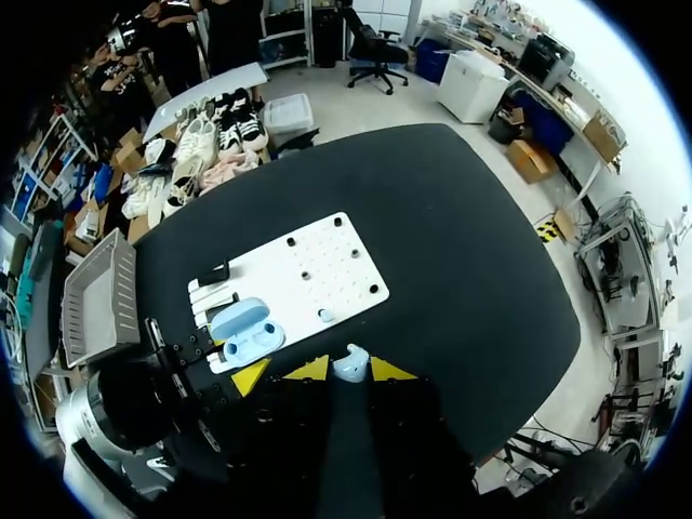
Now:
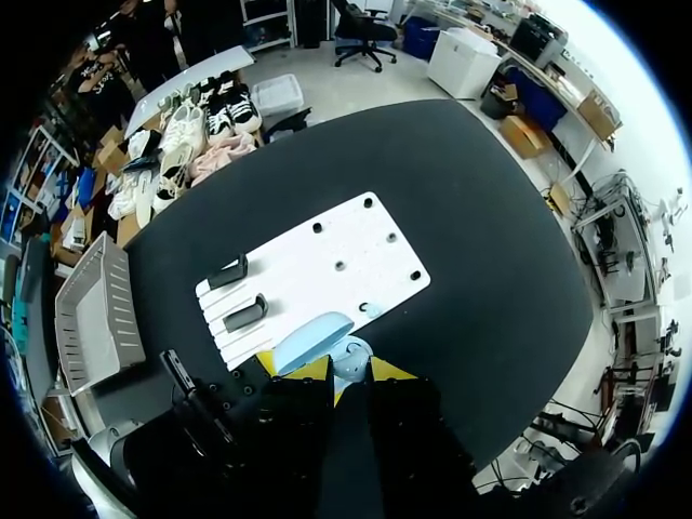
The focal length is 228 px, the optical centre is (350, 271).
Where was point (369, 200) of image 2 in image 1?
[338, 220]
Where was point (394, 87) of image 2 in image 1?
[403, 109]
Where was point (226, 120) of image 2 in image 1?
[235, 137]
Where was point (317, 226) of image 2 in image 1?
[290, 240]
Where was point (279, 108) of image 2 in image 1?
[289, 127]
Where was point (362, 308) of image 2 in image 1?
[320, 314]
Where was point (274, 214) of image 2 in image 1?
[258, 228]
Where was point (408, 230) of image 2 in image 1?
[373, 248]
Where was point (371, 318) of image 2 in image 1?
[328, 324]
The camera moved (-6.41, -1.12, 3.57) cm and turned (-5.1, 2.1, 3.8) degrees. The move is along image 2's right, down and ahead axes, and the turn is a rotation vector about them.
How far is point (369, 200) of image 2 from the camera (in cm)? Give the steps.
Same point in image 1: (338, 220)
Lens distortion: small
Corrected for the turn = (338, 220) rotated by (5.1, -2.1, -3.8) degrees = (325, 199)
Disparity in x = 325 - 369 = -44 px
Pixels from centre = 325 - 350 = -25 px
Depth = (focal length * move right - pixels from centre * move ahead) / disparity = (228 * (-6.41) - (-25) * 3.57) / (-44) = (-1461.48 - (-89.25)) / (-44) = -1372.23 / (-44) = 31.2 cm
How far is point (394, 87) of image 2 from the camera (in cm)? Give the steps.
Same point in image 1: (403, 109)
Lens distortion: too large to triangulate
Depth by eye ≈ 149.9 cm
